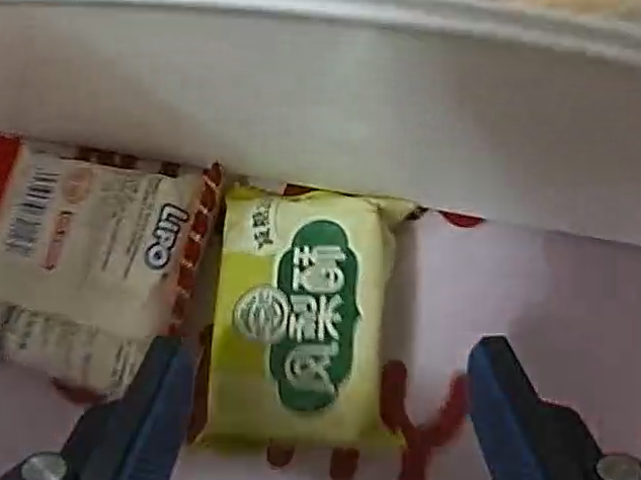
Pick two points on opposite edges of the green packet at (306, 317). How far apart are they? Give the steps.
Physical span ≈ 6.0 cm
Edge pixels: (299, 444), (315, 191)
Apparent span = √((315 − 299)² + (444 − 191)²) = 254 px
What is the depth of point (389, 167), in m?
0.14
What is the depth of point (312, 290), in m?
0.14
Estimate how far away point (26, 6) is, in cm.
10.3
